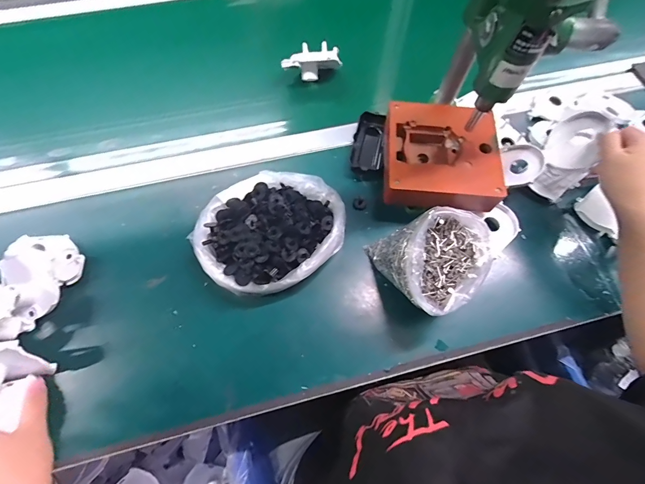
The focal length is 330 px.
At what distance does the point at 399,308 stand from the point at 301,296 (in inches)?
5.25

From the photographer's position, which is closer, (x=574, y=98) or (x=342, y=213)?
(x=342, y=213)

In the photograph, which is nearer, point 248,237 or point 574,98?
point 248,237

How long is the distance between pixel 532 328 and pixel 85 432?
1.780 ft

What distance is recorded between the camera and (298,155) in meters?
0.527

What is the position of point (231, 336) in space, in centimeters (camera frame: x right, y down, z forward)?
(-11.7, 12.1, 42.4)

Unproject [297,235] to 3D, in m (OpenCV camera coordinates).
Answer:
(-0.031, -0.008, 0.414)

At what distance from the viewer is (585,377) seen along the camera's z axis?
54.5cm

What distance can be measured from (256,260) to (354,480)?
246 millimetres

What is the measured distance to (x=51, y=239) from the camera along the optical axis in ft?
1.470

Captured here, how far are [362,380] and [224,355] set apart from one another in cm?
17.4

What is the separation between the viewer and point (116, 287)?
0.435 metres

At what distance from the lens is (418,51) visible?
3.351 feet

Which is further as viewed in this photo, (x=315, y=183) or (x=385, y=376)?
(x=315, y=183)

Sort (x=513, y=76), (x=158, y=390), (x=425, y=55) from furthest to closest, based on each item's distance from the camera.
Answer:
(x=425, y=55)
(x=158, y=390)
(x=513, y=76)

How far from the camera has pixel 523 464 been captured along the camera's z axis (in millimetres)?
226

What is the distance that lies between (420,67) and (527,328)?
0.949 metres

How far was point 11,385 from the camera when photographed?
0.381 metres

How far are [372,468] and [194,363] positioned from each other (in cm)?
25.7

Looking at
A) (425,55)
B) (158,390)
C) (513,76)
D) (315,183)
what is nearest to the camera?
(513,76)

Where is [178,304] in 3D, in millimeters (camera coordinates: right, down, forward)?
(-187, 81, 429)

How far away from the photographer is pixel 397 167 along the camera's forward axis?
43.3 cm

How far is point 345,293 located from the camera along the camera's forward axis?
46.2cm
